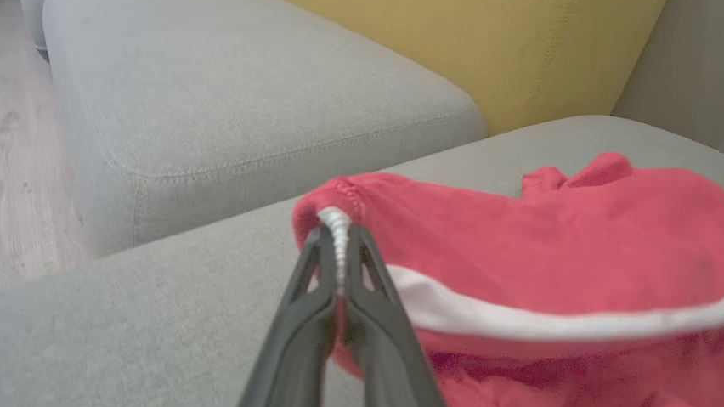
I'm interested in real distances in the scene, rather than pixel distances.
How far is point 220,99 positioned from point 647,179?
1.435 feet

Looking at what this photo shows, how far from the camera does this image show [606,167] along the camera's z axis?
28.5 centimetres

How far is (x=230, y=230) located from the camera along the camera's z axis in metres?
0.30

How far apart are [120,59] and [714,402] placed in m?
0.72

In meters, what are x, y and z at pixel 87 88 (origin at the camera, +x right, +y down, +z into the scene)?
(-0.374, -0.157, 0.541)

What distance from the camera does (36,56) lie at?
149.0 centimetres

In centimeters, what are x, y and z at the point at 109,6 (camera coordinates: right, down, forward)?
(-50.8, -39.8, 79.6)

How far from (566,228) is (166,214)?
360 mm

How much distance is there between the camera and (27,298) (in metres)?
0.23

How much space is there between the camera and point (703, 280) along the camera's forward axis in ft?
0.72

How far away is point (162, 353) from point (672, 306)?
248 millimetres

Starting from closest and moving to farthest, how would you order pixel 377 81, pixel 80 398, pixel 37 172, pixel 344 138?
pixel 80 398 → pixel 344 138 → pixel 377 81 → pixel 37 172

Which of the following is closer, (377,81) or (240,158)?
(240,158)

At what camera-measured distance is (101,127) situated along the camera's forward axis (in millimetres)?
466

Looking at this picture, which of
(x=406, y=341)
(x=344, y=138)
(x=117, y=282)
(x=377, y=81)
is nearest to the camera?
(x=406, y=341)

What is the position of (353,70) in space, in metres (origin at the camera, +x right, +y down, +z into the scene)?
(-0.014, -0.200, 0.626)

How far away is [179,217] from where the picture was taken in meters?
0.42

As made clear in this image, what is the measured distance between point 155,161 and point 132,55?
10.90 inches

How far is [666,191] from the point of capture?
10.30 inches

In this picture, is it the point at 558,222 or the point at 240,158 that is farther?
the point at 240,158

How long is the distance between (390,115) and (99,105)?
0.37 meters

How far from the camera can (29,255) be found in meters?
0.73

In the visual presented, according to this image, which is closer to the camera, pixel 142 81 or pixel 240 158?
pixel 240 158
